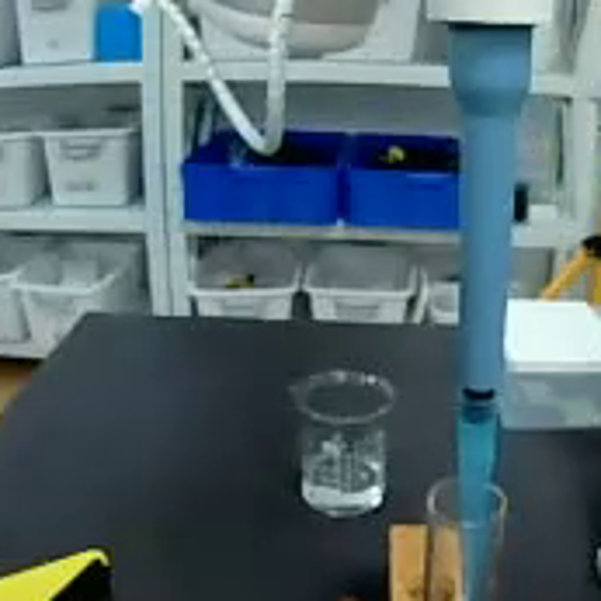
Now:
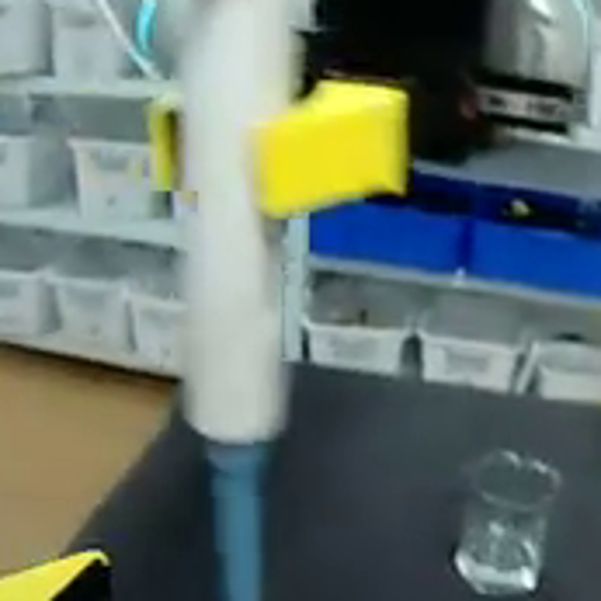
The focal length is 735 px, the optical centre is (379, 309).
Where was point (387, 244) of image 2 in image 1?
[266, 203]
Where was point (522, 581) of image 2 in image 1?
[369, 500]
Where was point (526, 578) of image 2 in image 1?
[372, 496]
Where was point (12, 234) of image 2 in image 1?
out of view
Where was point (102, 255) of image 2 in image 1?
out of view
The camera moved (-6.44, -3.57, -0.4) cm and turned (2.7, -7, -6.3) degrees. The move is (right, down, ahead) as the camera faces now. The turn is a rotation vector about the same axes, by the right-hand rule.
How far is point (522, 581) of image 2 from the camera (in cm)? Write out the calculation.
Match in image 1: (369, 500)
Lens distortion: too large to triangulate
Depth by eye ≈ 48.7 cm
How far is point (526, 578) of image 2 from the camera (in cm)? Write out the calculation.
Match in image 1: (372, 496)
Lens distortion: too large to triangulate
Depth by eye ≈ 48.9 cm
